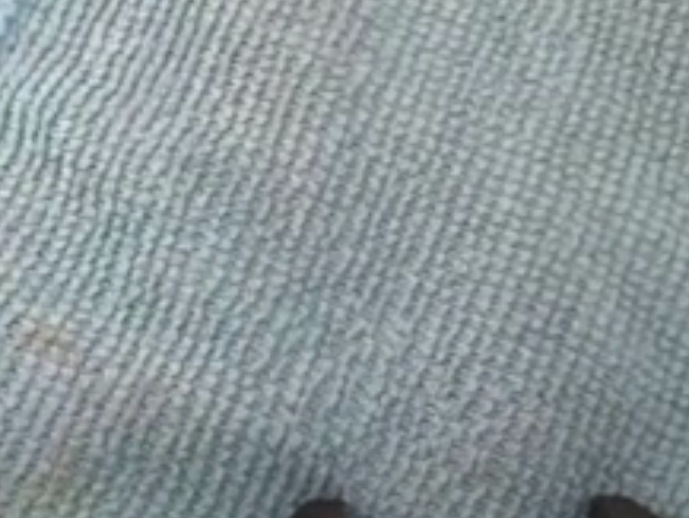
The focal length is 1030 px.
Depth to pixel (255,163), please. Seen from the camera, pixel (255,163) lies at a depth of 0.113 m.
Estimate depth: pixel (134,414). Pixel (134,414) is at a depth of 0.109 m.
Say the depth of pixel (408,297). From the viewpoint of this photo, pixel (408,297) is 0.108 m away.
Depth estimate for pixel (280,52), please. Along the camera's viewing axis, pixel (280,52) is 0.116 m out.
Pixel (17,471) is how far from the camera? The range from the camera to pixel (17,471) is 0.109 m.
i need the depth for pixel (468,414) The range from the camera to pixel (468,414) is 0.105 m.
